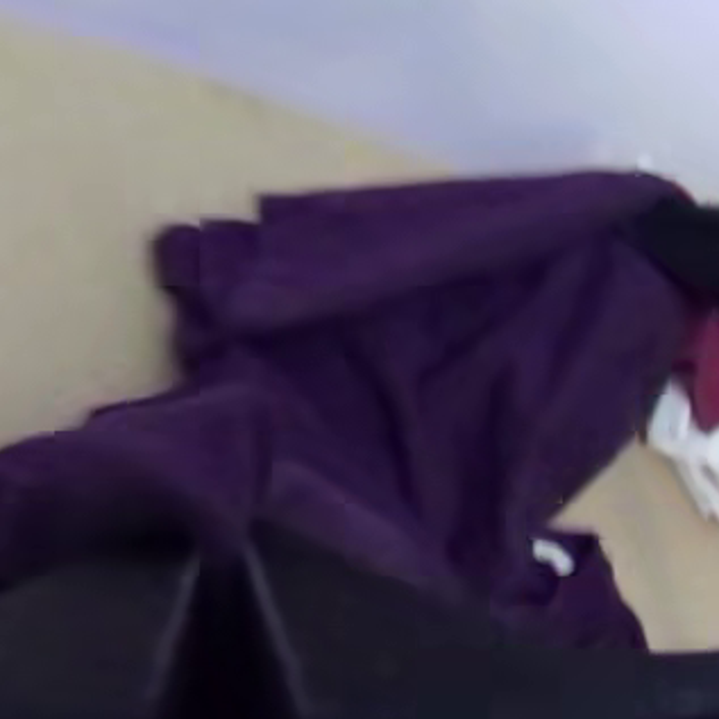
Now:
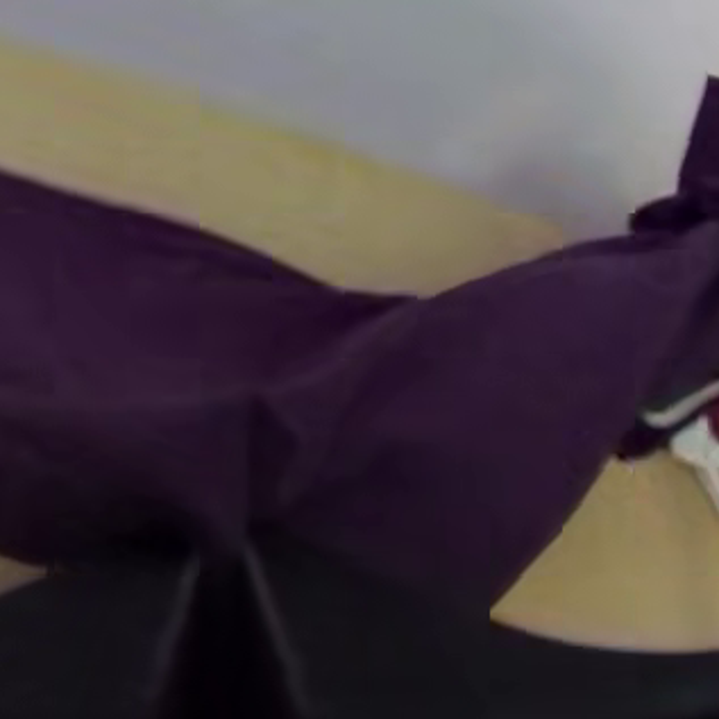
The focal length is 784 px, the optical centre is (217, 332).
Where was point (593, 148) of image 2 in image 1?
[560, 105]
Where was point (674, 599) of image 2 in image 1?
[656, 613]
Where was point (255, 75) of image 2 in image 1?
[175, 19]
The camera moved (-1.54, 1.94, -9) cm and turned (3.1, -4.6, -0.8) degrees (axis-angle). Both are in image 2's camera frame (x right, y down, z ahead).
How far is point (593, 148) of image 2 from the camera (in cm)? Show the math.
Match in image 1: (560, 105)
Lens distortion: too large to triangulate
Depth by eye ~ 75.0 cm
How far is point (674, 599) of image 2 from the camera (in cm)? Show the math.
Match in image 1: (656, 613)
Lens distortion: too large to triangulate
Depth by eye ~ 55.1 cm
